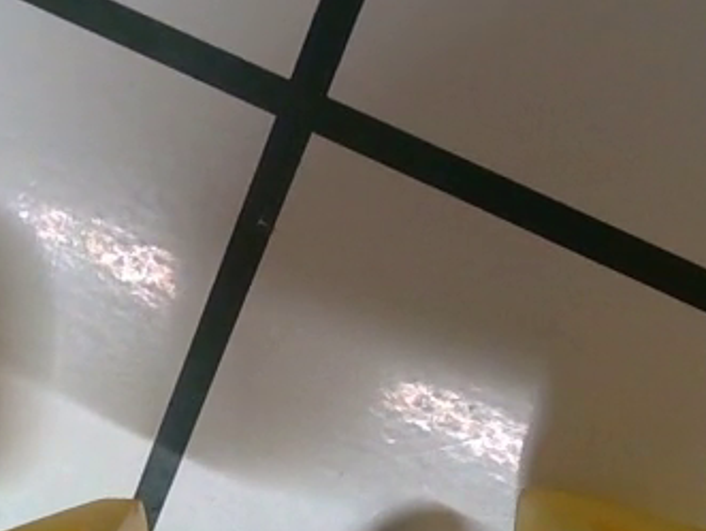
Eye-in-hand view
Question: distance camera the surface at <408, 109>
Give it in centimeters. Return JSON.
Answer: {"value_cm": 8.1}

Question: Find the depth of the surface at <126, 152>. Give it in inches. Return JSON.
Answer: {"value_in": 3.5}

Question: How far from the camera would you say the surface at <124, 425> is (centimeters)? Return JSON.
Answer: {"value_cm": 10.4}

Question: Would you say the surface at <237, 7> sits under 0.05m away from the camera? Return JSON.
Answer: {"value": false}

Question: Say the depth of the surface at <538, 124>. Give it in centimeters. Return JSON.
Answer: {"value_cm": 7.9}

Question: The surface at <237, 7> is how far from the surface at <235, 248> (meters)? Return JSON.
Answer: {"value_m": 0.026}

